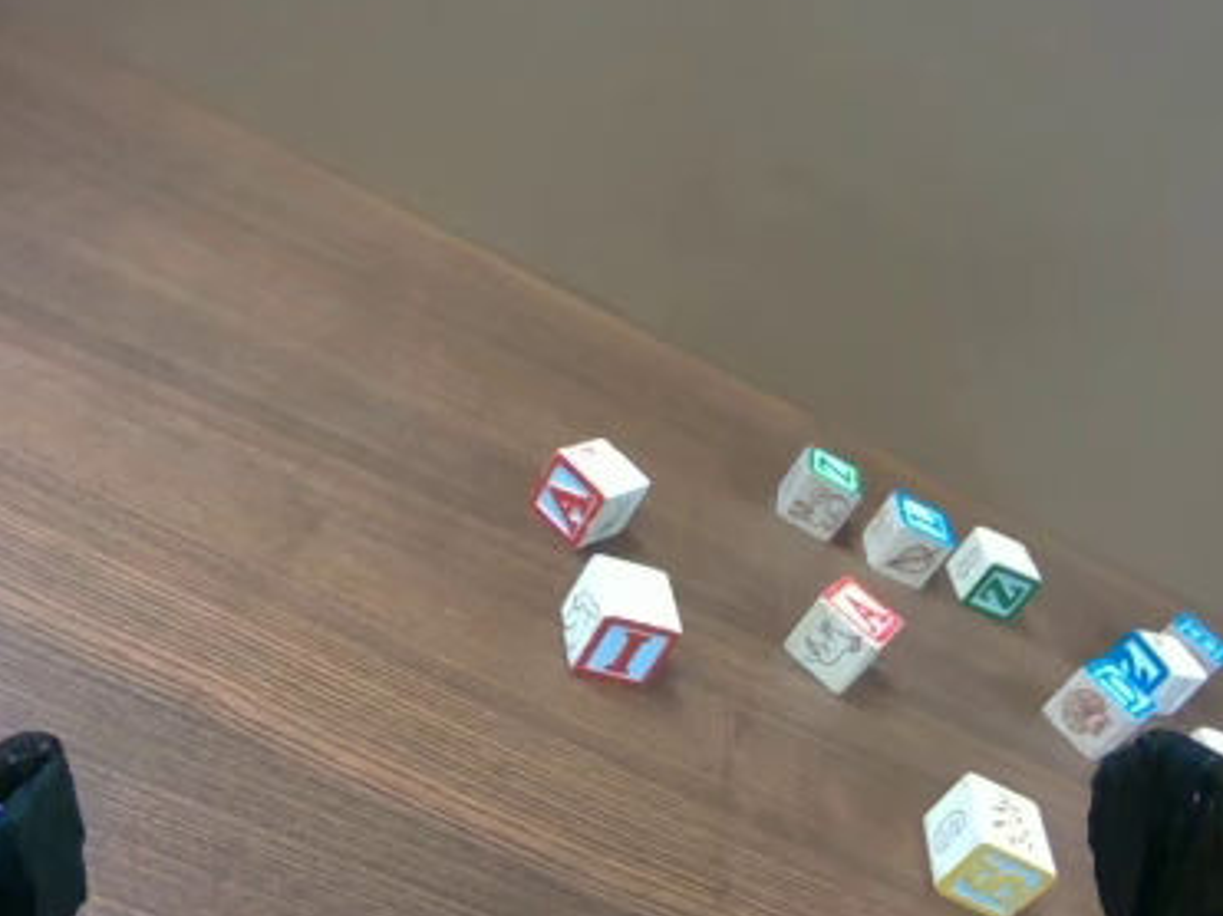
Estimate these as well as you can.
Operator: If you numbered the red-numbered cube seen at [591, 489] and the cream cube seen at [987, 841] from right to left, which would get number 1: the red-numbered cube seen at [591, 489] or the cream cube seen at [987, 841]?
Options: the cream cube | the red-numbered cube
Robot: the cream cube
Operator: If a vertical line swept across the image from right to left, which would it hit last: the green-faced cube seen at [993, 574] or the red-numbered cube seen at [591, 489]?
Options: the red-numbered cube | the green-faced cube
Robot: the red-numbered cube
Operator: A person stands in front of the camera, facing it. Which of their hands, left or right, is farther from the cream cube seen at [987, 841]?
Options: left | right
Robot: right
Operator: Want the green-faced cube seen at [993, 574] closer to the image centre? Push it from which side, left or right?
Options: left | right
Robot: right
Operator: Should the photographer's focus distance for the green-faced cube seen at [993, 574] be set farther or nearer compared with that for the cream cube seen at [987, 841]?
Options: farther | nearer
Robot: farther
Operator: Relative to the cream cube seen at [987, 841], does the green-faced cube seen at [993, 574] belong to the background or the foreground of the shot?
Options: the foreground | the background
Robot: the background
